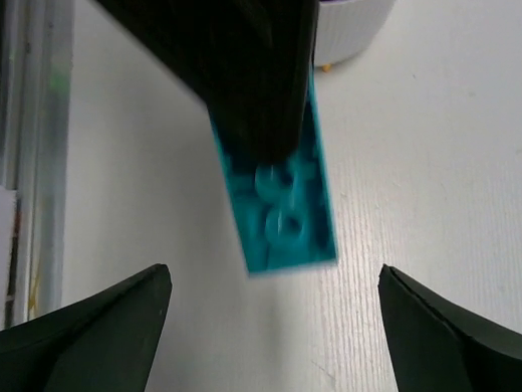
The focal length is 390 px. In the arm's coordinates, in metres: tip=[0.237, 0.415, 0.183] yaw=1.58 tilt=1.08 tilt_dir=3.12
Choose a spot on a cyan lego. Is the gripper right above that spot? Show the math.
Cyan lego: at (282, 210)
Spot straight below the gripper: (273, 275)
Error right in the image ≈ 0.003 m
Error up in the image ≈ 0.018 m
Image right, in the arm's axes = (cos(yaw), sin(yaw)) = (cos(1.58), sin(1.58)) = (-0.009, 1.000)
Image up, in the arm's axes = (-sin(yaw), cos(yaw)) = (-1.000, -0.009)
Move = error right × image right + error up × image up = 0.003 × (-0.009, 1.000) + 0.018 × (-1.000, -0.009) = (-0.018, 0.003) m
Goal = tip + move = (0.237, 0.415) + (-0.018, 0.003) = (0.219, 0.418) m
Distance to move = √((-0.018)² + 0.003²) = 0.018 m
Lined up (within 0.02 m)? 0.018 < 0.02, so yes
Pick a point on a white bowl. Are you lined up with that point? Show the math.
White bowl: at (348, 23)
Spot straight below the gripper: (273, 275)
Error right in the image ≈ 0.051 m
Error up in the image ≈ 0.180 m
Image right, in the arm's axes = (cos(yaw), sin(yaw)) = (cos(1.58), sin(1.58)) = (-0.009, 1.000)
Image up, in the arm's axes = (-sin(yaw), cos(yaw)) = (-1.000, -0.009)
Move = error right × image right + error up × image up = 0.051 × (-0.009, 1.000) + 0.180 × (-1.000, -0.009) = (-0.180, 0.049) m
Goal = tip + move = (0.237, 0.415) + (-0.180, 0.049) = (0.057, 0.464) m
Distance to move = √((-0.180)² + 0.049²) = 0.187 m
Lined up (within 0.02 m)? 0.187 ≥ 0.02, so no
